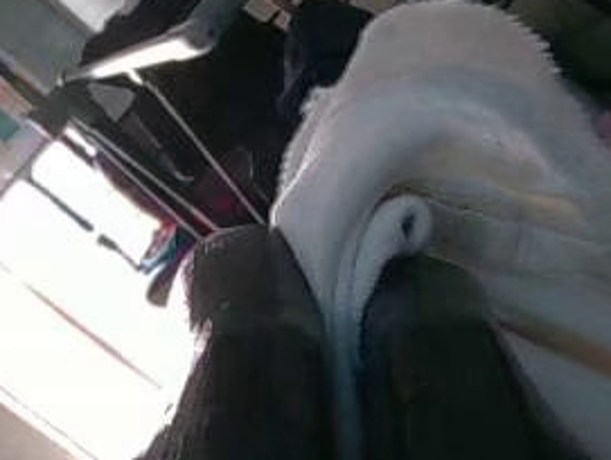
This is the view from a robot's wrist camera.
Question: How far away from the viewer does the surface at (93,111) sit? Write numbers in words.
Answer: one hundred twenty-two centimetres

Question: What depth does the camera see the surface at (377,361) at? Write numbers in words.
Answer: seven centimetres

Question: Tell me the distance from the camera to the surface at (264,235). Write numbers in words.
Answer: nine centimetres

